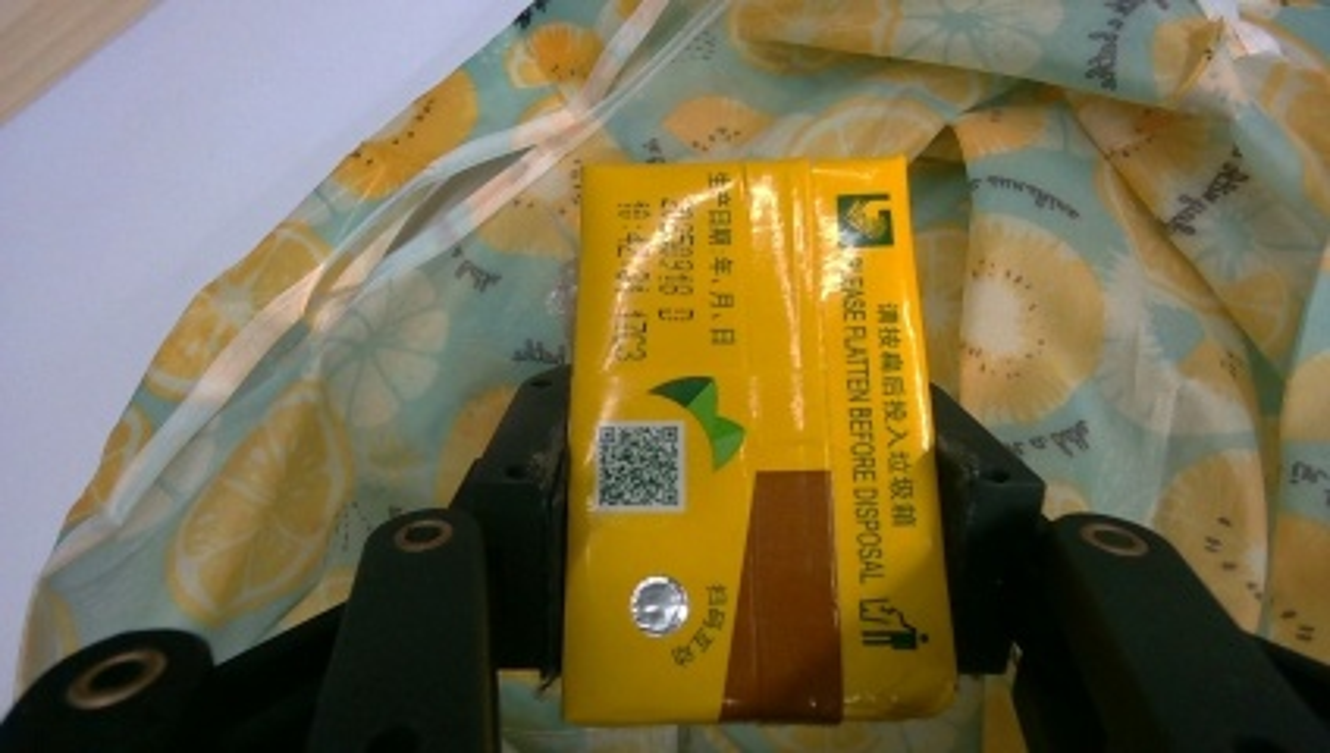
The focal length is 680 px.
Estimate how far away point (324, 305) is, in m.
0.170
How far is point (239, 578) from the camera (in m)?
0.130
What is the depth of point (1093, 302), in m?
0.141
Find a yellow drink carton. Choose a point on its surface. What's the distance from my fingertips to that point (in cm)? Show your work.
Where the fingertips would meet: at (727, 415), depth ≈ 11.2 cm
Yellow drink carton: at (757, 437), depth ≈ 8.0 cm
Ahead = object depth − fingertip depth = 8.0 − 11.2 = -3.2 cm
Right of the fingertips ≈ 0.0 cm
Down from the fingertips ≈ 0.1 cm
Total distance = √(ahead² + right² + down²) = √((-3.2)² + 0.0² + 0.1²) = 3.2 cm
